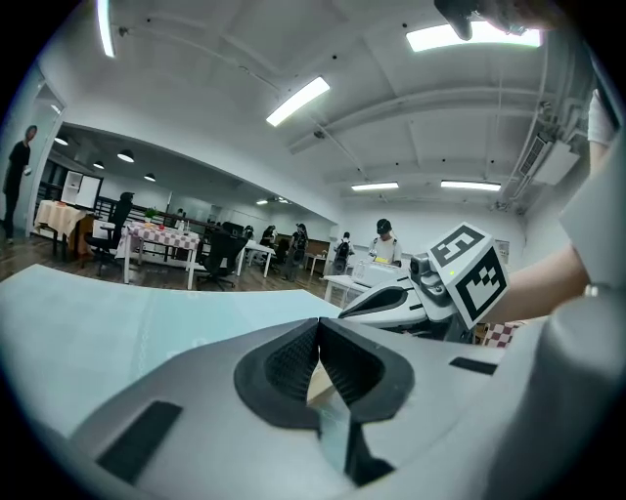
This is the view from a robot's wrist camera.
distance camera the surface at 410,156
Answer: 257.8 cm
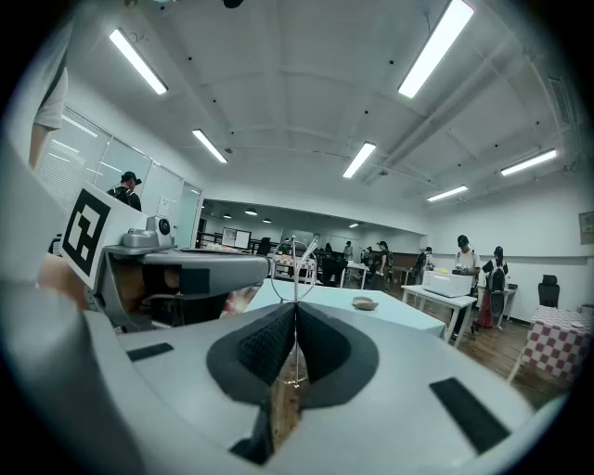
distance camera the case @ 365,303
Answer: 80.7 cm
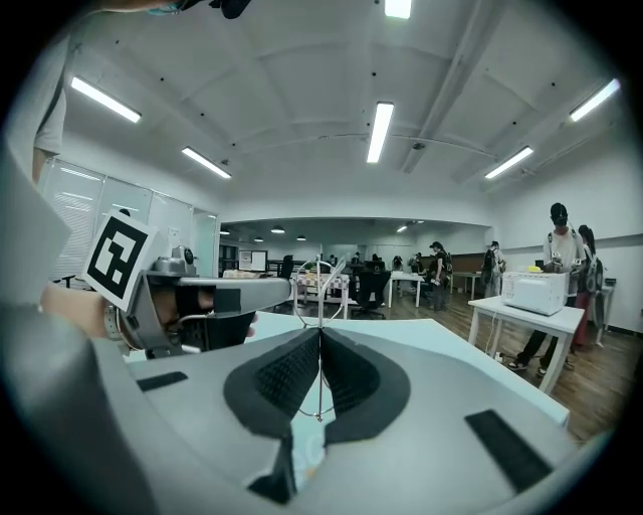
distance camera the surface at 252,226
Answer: 516.7 cm
